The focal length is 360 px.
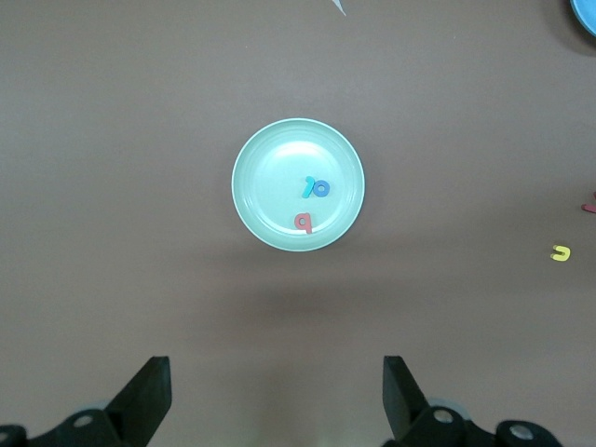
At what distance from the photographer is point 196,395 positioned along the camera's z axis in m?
0.631

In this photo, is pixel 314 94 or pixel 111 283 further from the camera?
pixel 111 283

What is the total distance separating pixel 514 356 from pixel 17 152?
874 millimetres

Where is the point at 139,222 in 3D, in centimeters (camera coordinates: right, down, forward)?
(-26.0, -0.9, 57.8)

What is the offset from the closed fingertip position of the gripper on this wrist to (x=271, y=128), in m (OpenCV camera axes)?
(-0.033, -0.207, 0.361)

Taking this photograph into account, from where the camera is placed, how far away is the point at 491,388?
2.014ft

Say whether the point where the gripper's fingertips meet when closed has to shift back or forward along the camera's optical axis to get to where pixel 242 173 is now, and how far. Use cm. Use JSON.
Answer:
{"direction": "forward", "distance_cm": 38.0}

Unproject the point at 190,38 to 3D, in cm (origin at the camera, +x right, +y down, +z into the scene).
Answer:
(-16.3, -27.8, 52.7)

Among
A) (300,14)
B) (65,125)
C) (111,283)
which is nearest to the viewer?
(300,14)

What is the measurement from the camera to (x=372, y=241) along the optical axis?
574 mm

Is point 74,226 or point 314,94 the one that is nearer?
point 314,94

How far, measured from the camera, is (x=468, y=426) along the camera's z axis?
0.330ft

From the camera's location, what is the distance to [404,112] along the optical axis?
21.16 inches

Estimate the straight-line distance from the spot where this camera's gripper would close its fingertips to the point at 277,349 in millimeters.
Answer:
471

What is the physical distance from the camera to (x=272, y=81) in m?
0.535

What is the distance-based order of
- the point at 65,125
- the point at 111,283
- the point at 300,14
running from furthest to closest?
the point at 111,283 > the point at 65,125 > the point at 300,14

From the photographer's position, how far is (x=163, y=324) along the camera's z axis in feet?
1.998

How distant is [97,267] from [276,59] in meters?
0.440

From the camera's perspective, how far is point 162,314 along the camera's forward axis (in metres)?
0.606

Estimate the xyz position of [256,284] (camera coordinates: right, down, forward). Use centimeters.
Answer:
(-7.3, 9.3, 59.2)

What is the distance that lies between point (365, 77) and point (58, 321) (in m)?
0.645

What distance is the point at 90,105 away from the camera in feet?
1.797

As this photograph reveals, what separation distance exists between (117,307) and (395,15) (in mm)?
633

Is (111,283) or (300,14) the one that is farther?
(111,283)

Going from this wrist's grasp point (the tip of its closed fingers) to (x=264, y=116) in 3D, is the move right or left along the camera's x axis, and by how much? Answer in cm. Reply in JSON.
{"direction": "left", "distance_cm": 4.4}

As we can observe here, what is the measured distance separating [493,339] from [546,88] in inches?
15.78

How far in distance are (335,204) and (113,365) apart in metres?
0.477
